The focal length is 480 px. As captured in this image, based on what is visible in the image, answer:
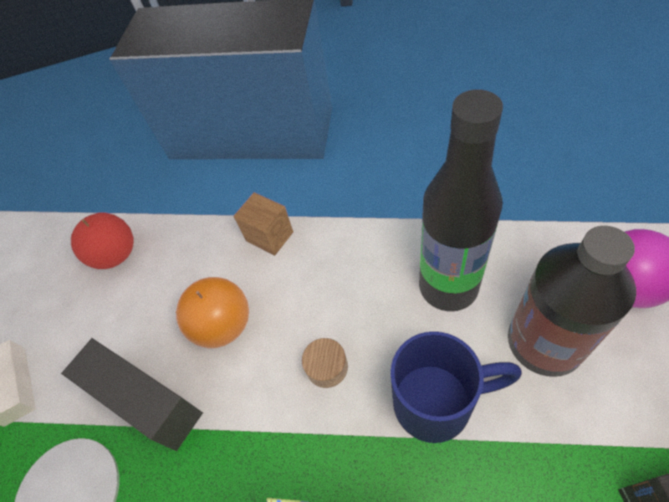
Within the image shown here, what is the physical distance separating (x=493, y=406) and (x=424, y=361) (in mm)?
71

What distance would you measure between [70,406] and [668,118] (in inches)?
74.20

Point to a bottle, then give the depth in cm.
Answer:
(462, 206), 34.2 cm

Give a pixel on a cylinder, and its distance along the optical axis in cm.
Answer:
(324,362), 43.4 cm

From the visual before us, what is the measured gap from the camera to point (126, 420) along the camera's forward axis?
39.7cm

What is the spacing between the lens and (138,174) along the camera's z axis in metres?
1.777

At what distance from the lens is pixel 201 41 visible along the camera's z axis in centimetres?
141.8

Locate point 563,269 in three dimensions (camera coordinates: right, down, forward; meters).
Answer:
(0.159, 0.013, 0.332)

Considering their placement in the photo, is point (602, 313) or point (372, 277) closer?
point (602, 313)

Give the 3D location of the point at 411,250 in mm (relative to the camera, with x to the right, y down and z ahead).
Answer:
(82, 0, 514)

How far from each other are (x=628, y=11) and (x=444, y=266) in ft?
6.941

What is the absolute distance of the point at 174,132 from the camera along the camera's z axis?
5.478ft

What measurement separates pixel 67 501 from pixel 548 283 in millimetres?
438

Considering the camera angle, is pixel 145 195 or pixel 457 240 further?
pixel 145 195

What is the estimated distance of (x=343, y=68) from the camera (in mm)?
1960

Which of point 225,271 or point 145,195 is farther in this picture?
point 145,195

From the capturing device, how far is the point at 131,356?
0.487 meters

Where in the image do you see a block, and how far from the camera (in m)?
(264, 223), 0.494 m

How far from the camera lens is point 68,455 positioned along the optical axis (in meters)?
0.437

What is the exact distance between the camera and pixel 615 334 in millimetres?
439
